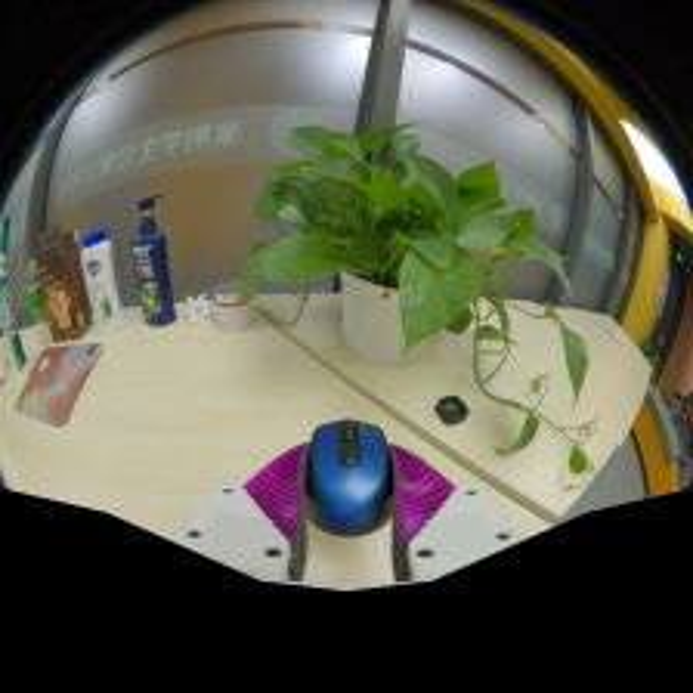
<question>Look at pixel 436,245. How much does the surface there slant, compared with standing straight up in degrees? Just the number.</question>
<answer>66</answer>
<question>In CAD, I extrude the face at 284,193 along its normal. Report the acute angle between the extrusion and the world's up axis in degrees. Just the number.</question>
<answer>56</answer>
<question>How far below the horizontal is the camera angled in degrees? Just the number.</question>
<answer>35</answer>
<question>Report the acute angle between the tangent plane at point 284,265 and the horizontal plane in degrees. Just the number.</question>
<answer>31</answer>
